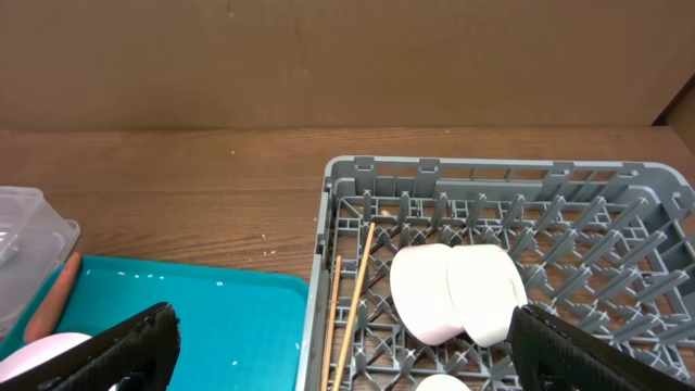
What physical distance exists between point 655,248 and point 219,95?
74.5 centimetres

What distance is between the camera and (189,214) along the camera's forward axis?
60.5cm

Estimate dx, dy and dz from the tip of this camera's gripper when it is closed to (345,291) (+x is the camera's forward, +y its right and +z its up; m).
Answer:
(0.400, 0.002, -0.102)

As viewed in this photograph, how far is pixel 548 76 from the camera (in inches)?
23.84

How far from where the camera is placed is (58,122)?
74.9cm

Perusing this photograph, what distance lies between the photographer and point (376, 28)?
556 mm

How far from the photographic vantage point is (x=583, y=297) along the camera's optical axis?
476 millimetres

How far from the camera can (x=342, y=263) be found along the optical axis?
0.519 metres

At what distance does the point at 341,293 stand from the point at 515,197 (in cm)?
30.9

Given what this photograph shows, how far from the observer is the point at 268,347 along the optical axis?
0.461 m

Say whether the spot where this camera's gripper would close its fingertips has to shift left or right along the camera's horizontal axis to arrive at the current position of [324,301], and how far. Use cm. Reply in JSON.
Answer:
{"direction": "left", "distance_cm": 2.5}

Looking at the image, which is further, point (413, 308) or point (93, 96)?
point (93, 96)

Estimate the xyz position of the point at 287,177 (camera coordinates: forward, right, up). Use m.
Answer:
(0.647, -0.104, 0.031)

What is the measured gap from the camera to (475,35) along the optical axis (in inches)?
21.92

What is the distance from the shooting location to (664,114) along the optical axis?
2.207ft

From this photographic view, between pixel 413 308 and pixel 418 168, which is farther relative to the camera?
pixel 418 168

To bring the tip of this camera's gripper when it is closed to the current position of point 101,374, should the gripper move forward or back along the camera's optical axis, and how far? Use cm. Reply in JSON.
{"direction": "back", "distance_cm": 2.9}

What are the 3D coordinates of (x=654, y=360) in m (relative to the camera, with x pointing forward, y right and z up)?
(0.414, 0.367, -0.196)

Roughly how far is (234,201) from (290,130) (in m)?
0.196

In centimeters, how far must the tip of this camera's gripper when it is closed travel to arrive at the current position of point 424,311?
31.1

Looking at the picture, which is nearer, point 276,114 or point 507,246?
point 507,246

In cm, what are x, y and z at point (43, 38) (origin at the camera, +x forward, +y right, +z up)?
(59.8, -51.4, 26.7)

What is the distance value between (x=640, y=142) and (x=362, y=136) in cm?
51.9

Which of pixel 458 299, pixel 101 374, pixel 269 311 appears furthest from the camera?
pixel 269 311

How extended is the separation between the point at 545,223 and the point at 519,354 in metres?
0.501

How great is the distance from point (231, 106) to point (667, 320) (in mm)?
752

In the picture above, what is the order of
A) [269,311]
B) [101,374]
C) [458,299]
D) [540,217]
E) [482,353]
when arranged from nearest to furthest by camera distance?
[101,374]
[458,299]
[482,353]
[269,311]
[540,217]
